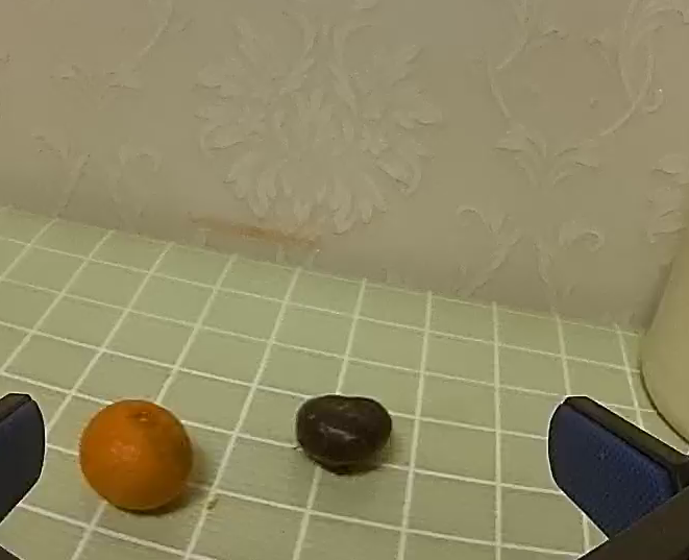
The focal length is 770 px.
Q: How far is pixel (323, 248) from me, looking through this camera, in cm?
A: 47 cm
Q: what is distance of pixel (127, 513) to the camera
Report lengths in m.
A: 0.28 m
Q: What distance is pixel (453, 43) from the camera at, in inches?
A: 16 in
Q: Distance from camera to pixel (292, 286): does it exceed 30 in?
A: no
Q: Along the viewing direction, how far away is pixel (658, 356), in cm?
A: 38 cm
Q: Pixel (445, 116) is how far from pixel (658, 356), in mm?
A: 173 mm
